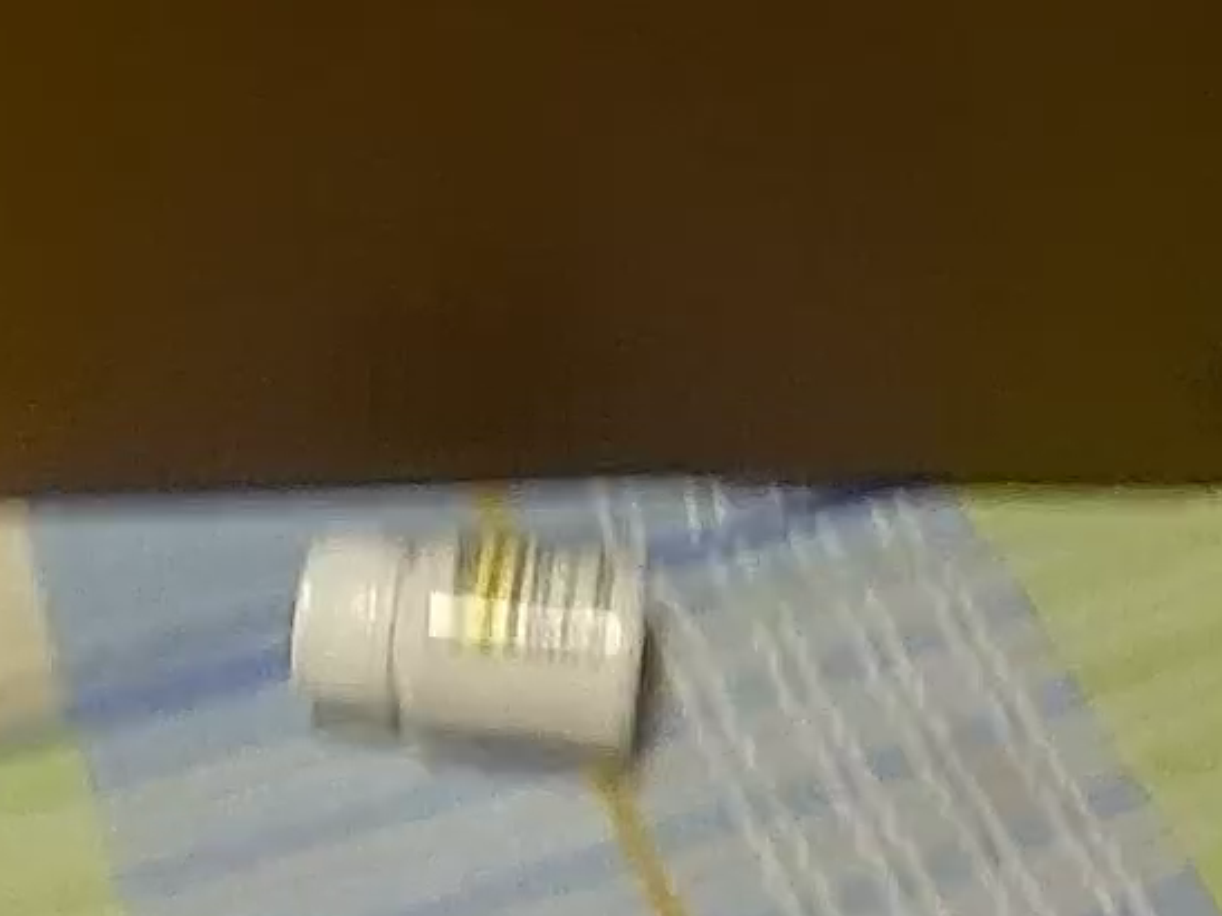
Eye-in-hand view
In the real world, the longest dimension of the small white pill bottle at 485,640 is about 1.8 inches.
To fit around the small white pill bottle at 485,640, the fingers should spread 1.1 inches.
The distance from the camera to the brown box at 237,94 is 7.4 inches.
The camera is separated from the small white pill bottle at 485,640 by 8.7 inches.
